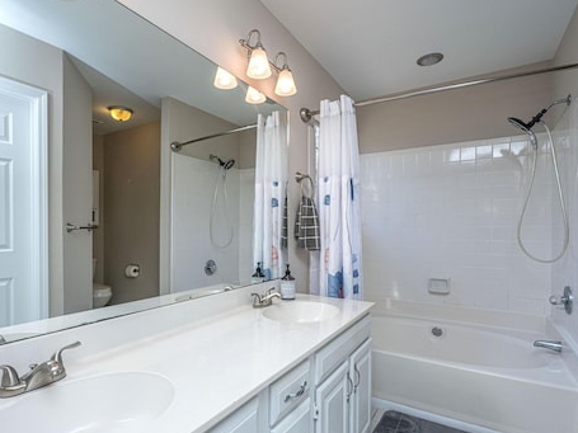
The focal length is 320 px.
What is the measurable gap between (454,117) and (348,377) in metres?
2.39

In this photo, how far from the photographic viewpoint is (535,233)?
2.57m

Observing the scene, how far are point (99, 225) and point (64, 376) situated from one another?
1.51 ft

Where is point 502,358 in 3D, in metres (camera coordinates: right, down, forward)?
(1.50, 1.02, 2.39)

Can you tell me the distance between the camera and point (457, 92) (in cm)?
291

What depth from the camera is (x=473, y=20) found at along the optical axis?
2138 mm

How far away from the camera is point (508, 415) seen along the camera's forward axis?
6.11 ft

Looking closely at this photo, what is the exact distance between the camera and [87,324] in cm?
93

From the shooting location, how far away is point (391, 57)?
252 centimetres

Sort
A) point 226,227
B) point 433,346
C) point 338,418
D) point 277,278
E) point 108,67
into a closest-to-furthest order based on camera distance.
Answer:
1. point 108,67
2. point 338,418
3. point 226,227
4. point 277,278
5. point 433,346

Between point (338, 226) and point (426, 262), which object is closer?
point (338, 226)

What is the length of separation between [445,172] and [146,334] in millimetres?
2657

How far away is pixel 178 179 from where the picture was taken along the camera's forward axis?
4.44ft

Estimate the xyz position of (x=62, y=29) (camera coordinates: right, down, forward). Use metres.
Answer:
(-0.69, -0.57, 0.95)

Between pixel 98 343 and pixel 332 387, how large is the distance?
2.92 ft

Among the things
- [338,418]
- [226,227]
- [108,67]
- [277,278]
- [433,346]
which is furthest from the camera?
[433,346]

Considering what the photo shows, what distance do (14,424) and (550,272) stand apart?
10.2 ft

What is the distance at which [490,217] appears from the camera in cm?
271

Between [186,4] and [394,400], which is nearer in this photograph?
[186,4]

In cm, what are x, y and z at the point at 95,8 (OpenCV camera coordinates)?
(-64, -68, 105)

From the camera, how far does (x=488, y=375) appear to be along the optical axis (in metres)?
1.90

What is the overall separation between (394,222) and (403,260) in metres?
0.35
